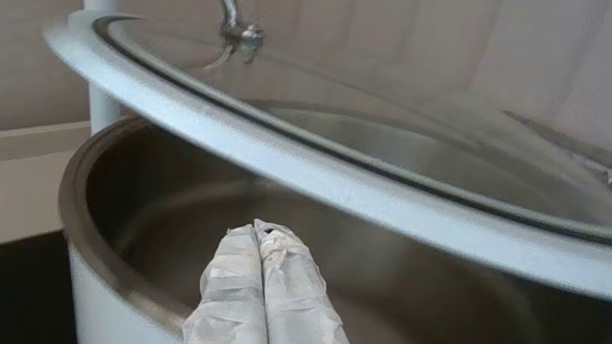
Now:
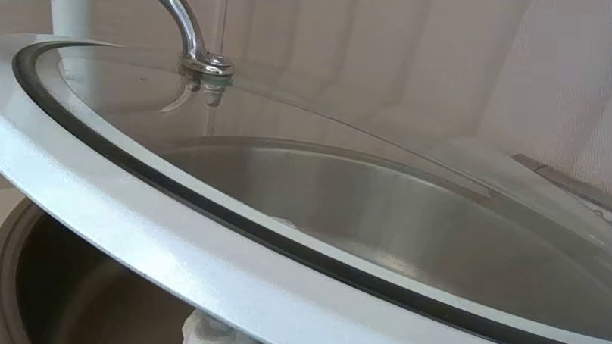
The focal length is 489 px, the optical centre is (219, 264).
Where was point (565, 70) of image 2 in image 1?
[545, 35]
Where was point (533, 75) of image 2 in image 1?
[518, 40]
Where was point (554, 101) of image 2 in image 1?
[536, 62]
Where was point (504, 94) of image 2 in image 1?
[492, 58]
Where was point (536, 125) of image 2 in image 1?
[520, 85]
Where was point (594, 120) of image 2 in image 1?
[569, 78]
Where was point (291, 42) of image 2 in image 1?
[298, 15]
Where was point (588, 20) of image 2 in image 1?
out of view
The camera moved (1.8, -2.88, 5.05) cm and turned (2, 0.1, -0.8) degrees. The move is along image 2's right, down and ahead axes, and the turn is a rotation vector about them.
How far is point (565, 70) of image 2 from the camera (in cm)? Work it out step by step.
In image 1: (545, 35)
Lens distortion: small
Corrected for the turn = (545, 35) rotated by (-2, -0.1, 0.8) degrees = (542, 60)
Disparity in x = 542 - 565 = -23 px
Pixels from centre = 542 - 219 = 323 px
Depth = (focal length · move right - pixels from centre · move ahead) / disparity = (489 · 1.8 - 323 · 5.05) / (-23) = (880.2 - 1631.15) / (-23) = -750.95 / (-23) = 32.6 cm
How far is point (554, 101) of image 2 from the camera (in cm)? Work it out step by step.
In image 1: (536, 62)
Lens distortion: small
Corrected for the turn = (536, 62) rotated by (-2, -0.1, 0.8) degrees = (533, 86)
Disparity in x = 533 - 554 = -21 px
Pixels from centre = 533 - 219 = 314 px
Depth = (focal length · move right - pixels from centre · move ahead) / disparity = (489 · 1.8 - 314 · 5.05) / (-21) = (880.2 - 1585.7) / (-21) = -705.5 / (-21) = 33.6 cm
